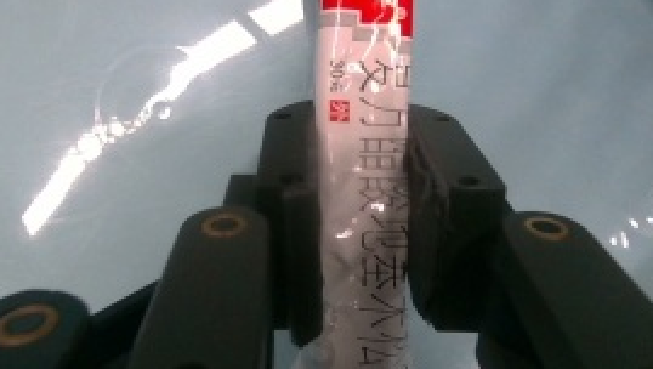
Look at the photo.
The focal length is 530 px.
How far away does pixel (x=132, y=69) sit from the point where this was shot? (in mm) Roughly is fine.
Answer:
approx. 105 millimeters
Work out how far the red-white tube at pixel (x=362, y=151) is from the camera's viewpoint. (in mm) Roughly is fine.
Answer:
approx. 90 millimeters
Where along the depth axis is pixel (x=350, y=32), counting from the camera? (in mm) Roughly is fine.
Answer:
approx. 86 millimeters
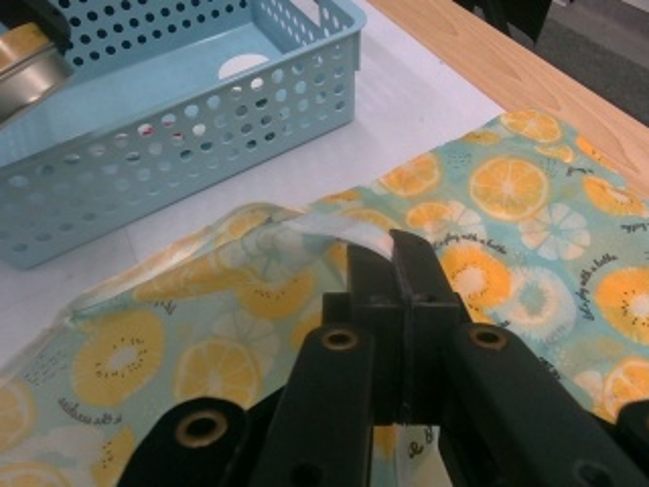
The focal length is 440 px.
How far away does pixel (x=556, y=159) sit from the point where this was shot? (in mm) Roughly is fine.
Answer:
approx. 308 millimeters
Work out how far the blue perforated basket at pixel (x=181, y=132) is from the camera's viewpoint. (in mm) Roughly is fine.
Answer:
approx. 285 millimeters
Where along the depth axis is pixel (x=218, y=21), counting from the camera? (in mm) Roughly is fine.
Answer:
approx. 444 millimeters
